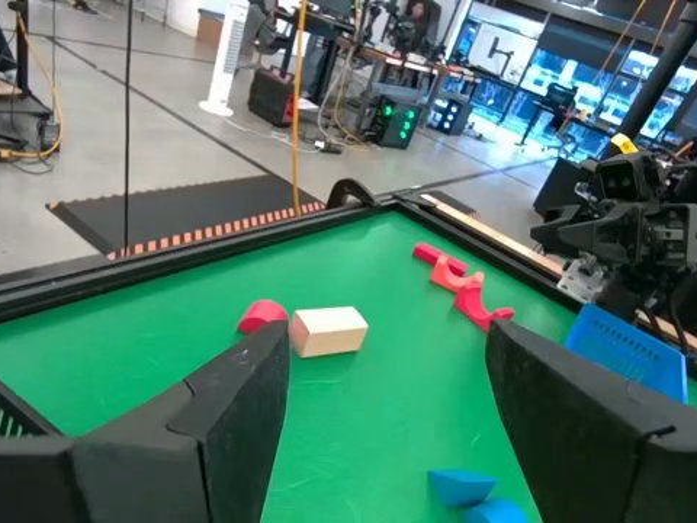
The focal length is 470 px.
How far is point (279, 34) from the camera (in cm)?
447.8
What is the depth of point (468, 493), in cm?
30.6
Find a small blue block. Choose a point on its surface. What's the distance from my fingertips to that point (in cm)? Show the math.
Where the fingertips would meet: pixel (388, 348), depth: about 11.0 cm
Small blue block: pixel (462, 487), depth: about 30.5 cm
Forward = object depth - fingertip depth = 30.5 - 11.0 = 19.5 cm
Right of the fingertips: about 6.6 cm
Down from the fingertips: about 12.5 cm
Distance = sqrt(forward^2 + right^2 + down^2) = sqrt(19.5^2 + 6.6^2 + 12.5^2) = 24.1 cm
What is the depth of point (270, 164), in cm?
326.3
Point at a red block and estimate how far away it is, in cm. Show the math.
Location: (265, 305)
Edge pixels: (240, 321), (282, 306)
Size in the image = sqrt((282 - 240)^2 + (321 - 306)^2) = 45 px
Physical size: about 3.8 cm
Distance = focal length * physical size / size in the image = 470 * 3.8 / 45 = 39.7 cm
